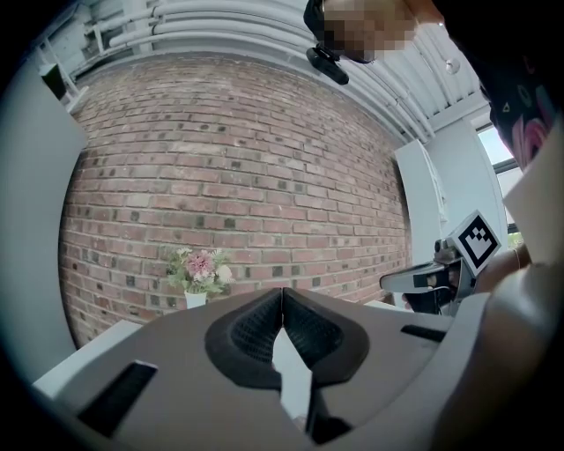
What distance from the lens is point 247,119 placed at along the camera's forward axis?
56.0cm

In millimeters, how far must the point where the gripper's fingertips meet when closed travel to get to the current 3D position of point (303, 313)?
37

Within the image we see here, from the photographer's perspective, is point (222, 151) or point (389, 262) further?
point (389, 262)

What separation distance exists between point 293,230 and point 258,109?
26.86 inches

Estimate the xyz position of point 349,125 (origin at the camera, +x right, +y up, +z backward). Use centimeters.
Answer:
(56.3, 82.3, -88.5)

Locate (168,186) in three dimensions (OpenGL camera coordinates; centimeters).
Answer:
(-42.7, 14.5, -40.7)

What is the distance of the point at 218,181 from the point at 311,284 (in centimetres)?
58.4

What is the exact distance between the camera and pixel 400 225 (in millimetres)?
936

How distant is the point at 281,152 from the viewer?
1.960ft

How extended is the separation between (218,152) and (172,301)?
0.61 m

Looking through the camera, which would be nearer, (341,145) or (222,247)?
(222,247)

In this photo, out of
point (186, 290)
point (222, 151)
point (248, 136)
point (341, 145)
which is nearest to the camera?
point (186, 290)

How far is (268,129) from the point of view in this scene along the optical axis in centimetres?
59.2

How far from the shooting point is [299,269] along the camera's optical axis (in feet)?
1.78

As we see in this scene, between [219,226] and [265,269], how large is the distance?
0.23m

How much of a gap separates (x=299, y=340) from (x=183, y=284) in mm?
344

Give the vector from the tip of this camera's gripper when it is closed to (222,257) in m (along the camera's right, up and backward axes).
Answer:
(-0.219, -0.066, -0.337)

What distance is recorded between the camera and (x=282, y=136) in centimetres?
61.5

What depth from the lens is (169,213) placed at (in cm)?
39.9

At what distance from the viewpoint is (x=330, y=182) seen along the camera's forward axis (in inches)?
26.71

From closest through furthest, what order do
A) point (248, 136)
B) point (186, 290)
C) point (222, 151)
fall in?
point (186, 290) → point (222, 151) → point (248, 136)

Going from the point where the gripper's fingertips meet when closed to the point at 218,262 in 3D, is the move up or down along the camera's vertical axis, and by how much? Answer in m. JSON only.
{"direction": "down", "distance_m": 0.050}

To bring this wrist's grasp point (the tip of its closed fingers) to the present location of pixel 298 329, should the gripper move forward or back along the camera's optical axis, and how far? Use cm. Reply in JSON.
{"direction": "back", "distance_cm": 3.4}

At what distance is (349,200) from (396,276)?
637mm

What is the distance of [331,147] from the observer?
0.74 meters

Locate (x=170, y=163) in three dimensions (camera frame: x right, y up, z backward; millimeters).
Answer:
(-444, 245, -415)

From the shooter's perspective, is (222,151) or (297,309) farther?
(222,151)
